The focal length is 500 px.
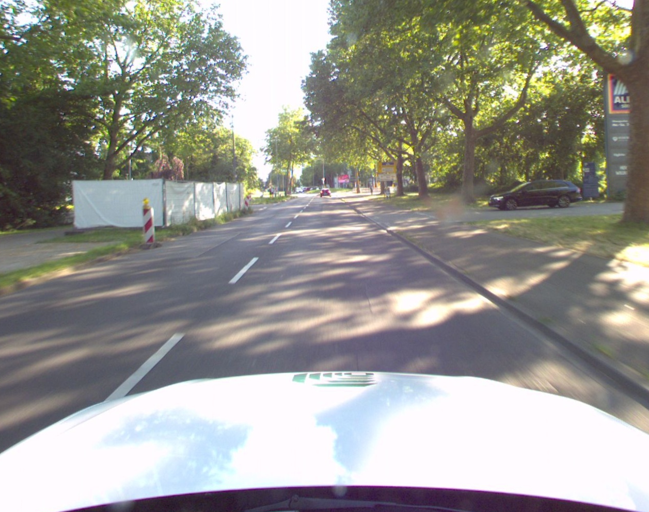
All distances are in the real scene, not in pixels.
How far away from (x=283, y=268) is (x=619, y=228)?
10.4 m

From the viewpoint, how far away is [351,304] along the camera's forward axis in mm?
7337

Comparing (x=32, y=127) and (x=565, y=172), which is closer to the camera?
(x=32, y=127)

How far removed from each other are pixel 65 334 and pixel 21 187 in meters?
21.9

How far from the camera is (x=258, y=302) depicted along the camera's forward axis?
7.64 meters

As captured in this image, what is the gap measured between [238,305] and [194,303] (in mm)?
800

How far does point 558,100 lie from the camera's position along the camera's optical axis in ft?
106

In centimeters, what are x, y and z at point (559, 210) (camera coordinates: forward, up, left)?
(2492, 232, -1176)

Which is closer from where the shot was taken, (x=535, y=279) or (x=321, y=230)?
(x=535, y=279)

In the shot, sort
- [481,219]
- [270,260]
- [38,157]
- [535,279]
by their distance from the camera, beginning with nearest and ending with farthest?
[535,279] → [270,260] → [481,219] → [38,157]

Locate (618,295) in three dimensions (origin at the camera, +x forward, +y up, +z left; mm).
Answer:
(6963, -504, -4008)

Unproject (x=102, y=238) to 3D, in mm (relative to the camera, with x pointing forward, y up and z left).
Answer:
(18713, 693, 8229)

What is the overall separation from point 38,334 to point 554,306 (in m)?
6.52

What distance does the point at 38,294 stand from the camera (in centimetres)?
915

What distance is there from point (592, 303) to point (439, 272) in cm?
351

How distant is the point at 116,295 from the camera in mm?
8813

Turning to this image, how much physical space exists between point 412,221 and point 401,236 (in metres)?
6.77

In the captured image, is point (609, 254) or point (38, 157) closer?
point (609, 254)

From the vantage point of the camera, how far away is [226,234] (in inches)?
796

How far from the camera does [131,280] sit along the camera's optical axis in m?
10.2

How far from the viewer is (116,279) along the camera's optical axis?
10437 millimetres

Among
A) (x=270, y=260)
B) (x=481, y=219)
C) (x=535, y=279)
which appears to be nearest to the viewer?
(x=535, y=279)

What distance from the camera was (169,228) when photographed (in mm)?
19046
